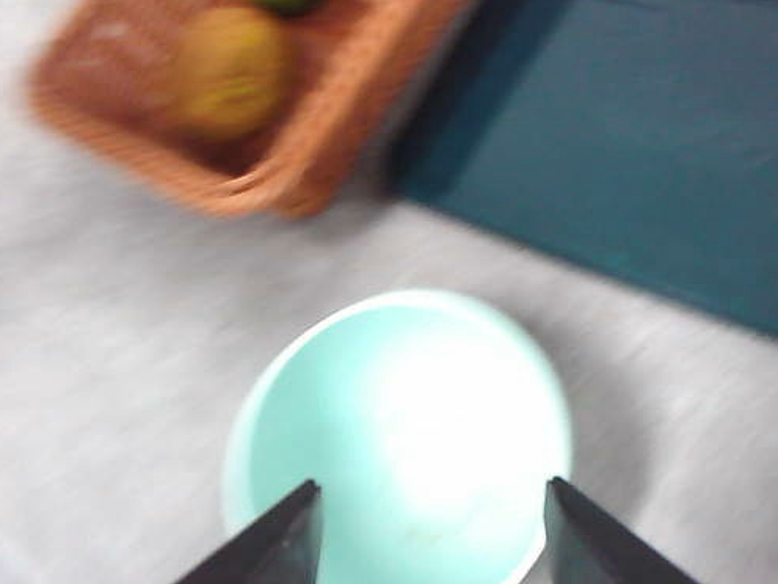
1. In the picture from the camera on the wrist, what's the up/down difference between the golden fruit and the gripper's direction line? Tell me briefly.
I'd say 0.067 m up.
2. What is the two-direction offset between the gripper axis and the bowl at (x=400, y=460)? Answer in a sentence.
The gripper should go 0.013 m to the left and 0.085 m down.
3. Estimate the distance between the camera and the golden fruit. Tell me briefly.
0.353 m, roughly.
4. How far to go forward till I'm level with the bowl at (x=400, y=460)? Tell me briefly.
Still 0.152 m.
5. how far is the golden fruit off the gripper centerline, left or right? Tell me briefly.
Looks like 0.098 m to the left.
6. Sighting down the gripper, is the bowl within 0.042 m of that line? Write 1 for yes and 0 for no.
0
